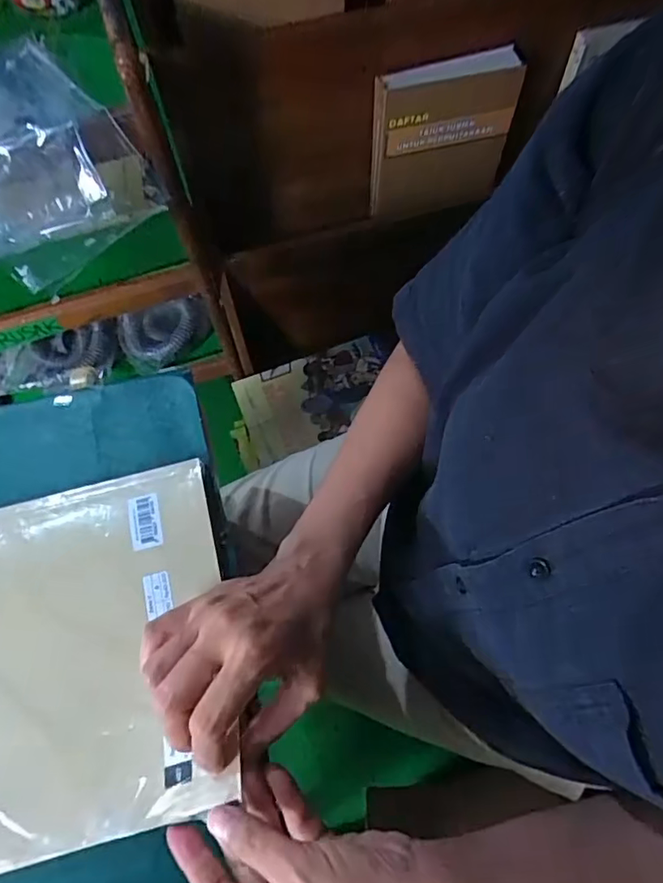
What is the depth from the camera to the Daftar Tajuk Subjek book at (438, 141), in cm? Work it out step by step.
Opposite edges: (447, 59), (447, 207)
True size parallel to the image plane ≈ 21.8 cm
Size in the image = 207 - 59 = 148 px
Focal length ≈ 540 px
Depth = focal length * true size / size in the image = 540 * 21.8 / 148 = 79.5 cm
